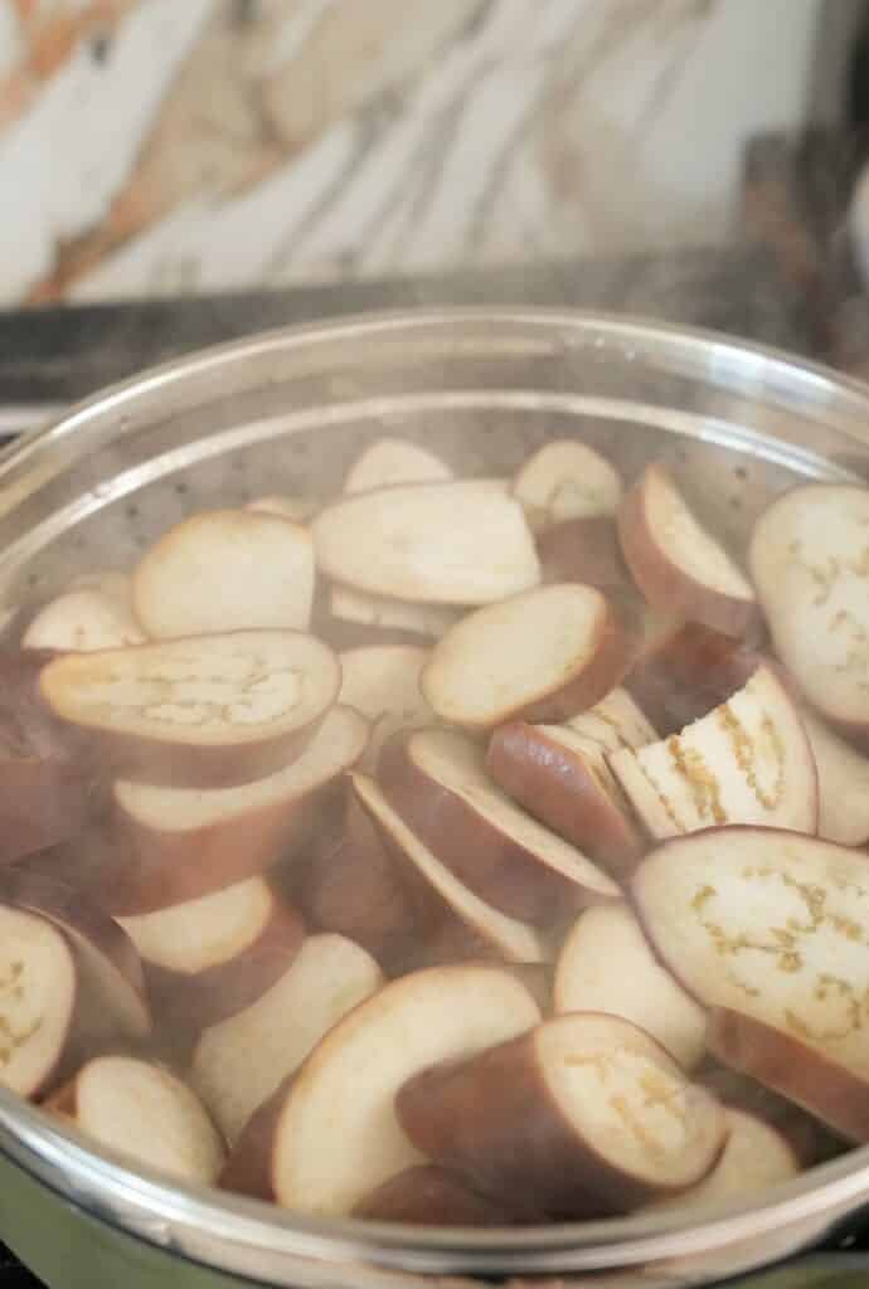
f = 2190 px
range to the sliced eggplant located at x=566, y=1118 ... 45.5 cm.
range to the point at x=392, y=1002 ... 49.0 cm.
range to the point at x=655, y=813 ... 53.3 cm.
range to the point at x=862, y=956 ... 51.1 cm.
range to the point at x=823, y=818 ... 55.9 cm.
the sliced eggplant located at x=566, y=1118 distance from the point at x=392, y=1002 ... 5.4 cm.
